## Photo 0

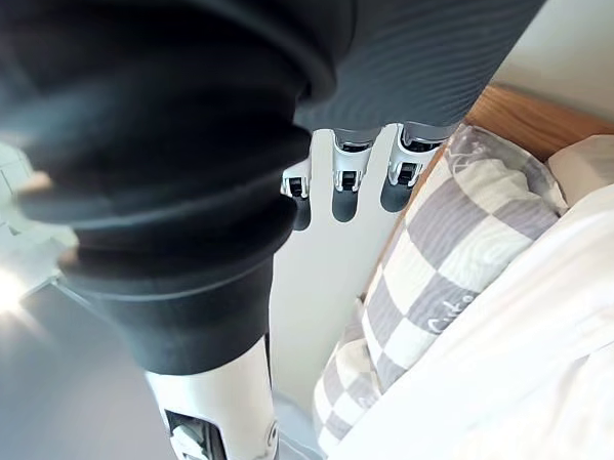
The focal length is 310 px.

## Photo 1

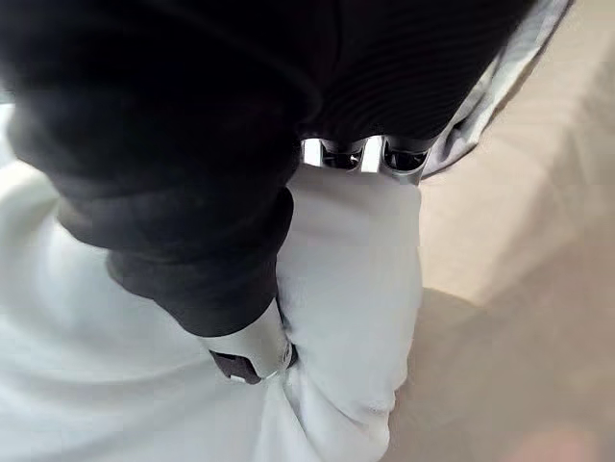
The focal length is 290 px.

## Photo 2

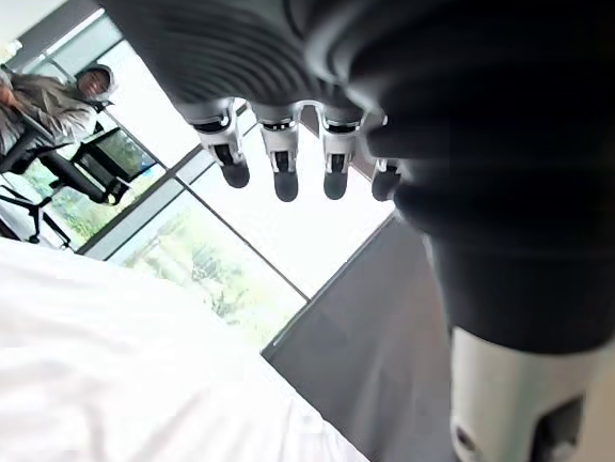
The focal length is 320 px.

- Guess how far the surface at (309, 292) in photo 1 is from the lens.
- ~88 millimeters.
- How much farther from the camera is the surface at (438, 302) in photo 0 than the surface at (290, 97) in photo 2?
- 517 millimeters.
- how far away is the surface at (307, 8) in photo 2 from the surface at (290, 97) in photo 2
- ~35 millimeters.
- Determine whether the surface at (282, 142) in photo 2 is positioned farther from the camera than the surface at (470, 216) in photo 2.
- Yes.
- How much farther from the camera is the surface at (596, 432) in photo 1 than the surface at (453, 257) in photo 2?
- 43 millimeters.
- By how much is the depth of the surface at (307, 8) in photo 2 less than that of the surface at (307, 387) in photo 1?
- 49 millimeters.
